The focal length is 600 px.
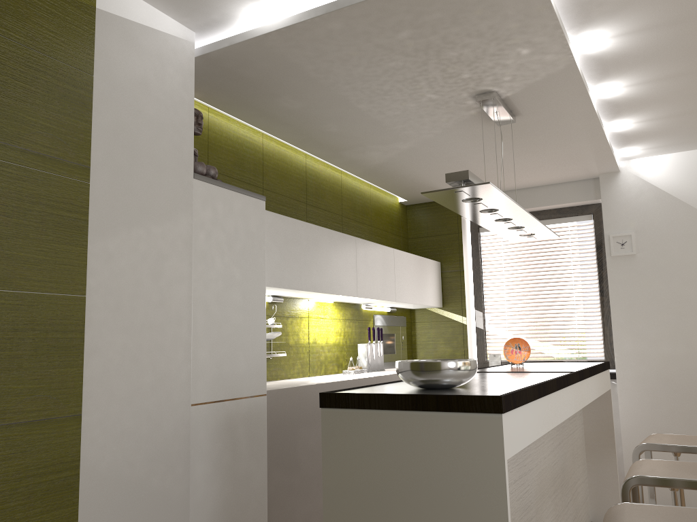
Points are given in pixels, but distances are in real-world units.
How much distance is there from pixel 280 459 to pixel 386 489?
120cm

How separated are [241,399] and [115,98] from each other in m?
1.44

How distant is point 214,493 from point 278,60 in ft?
6.61

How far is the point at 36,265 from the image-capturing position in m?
2.00

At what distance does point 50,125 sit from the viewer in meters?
2.09

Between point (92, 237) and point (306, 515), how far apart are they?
6.30 ft

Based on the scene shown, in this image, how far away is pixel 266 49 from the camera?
2.80 m

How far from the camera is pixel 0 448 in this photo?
6.04 ft

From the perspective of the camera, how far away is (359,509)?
2.05m

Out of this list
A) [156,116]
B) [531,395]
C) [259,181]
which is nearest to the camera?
[531,395]

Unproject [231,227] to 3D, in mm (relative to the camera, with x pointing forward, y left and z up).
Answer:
(2903, 561, 162)

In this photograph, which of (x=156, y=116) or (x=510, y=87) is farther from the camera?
(x=510, y=87)

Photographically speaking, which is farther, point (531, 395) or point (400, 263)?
point (400, 263)

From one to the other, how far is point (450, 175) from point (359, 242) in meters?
1.63

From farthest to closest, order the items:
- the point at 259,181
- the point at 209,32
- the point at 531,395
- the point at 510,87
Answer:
1. the point at 259,181
2. the point at 510,87
3. the point at 209,32
4. the point at 531,395

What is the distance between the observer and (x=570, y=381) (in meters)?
2.90

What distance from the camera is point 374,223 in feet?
17.6

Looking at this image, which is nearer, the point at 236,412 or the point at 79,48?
the point at 79,48

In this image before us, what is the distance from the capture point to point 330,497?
2108 mm

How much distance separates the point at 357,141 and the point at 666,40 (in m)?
1.89

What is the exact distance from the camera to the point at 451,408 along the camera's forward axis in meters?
1.93

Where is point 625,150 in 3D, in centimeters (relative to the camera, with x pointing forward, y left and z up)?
(471, -216, 86)

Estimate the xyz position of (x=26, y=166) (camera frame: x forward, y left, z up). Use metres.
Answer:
(2.00, 1.07, 0.31)
